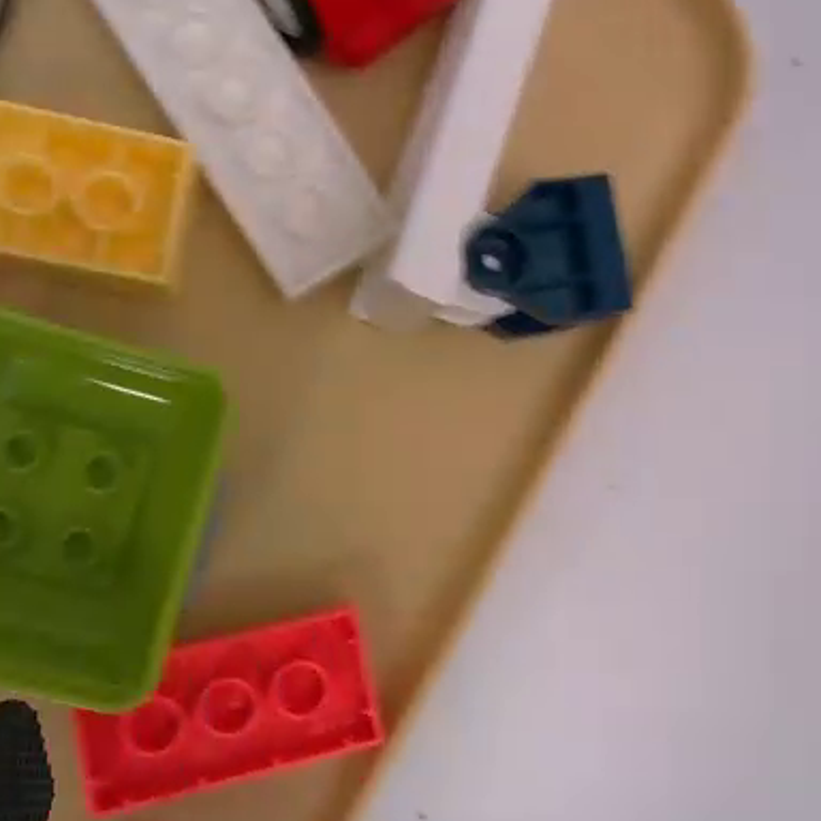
Is a small leftward camera yaw a good way to centre the green bin located at (1,499)?
Answer: yes
For someone standing in front of the camera and facing it, is the yellow block located at (65,191) to their right or left?
Answer: right
Which way should the wrist shift in the image, left or right, to go from hovering above the yellow block located at (65,191) to hovering above the red block located at (231,708)?
Answer: right
